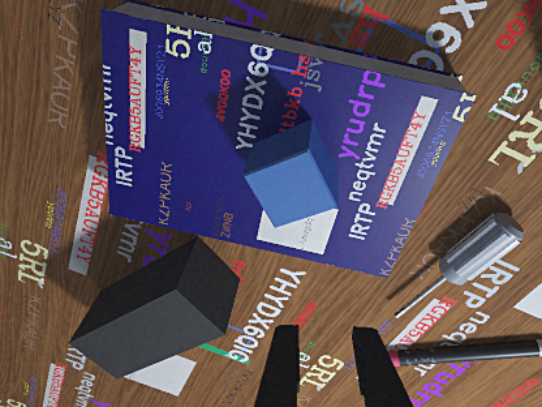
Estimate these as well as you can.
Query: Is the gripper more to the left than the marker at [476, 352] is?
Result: Yes
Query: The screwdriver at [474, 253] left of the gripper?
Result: No
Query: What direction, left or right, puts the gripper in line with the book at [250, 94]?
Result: Left
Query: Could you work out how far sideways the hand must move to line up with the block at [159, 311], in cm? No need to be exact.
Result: 10 centimetres to the left
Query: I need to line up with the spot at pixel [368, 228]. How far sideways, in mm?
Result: 37 millimetres to the right
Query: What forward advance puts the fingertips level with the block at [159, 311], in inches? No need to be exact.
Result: About 4 inches
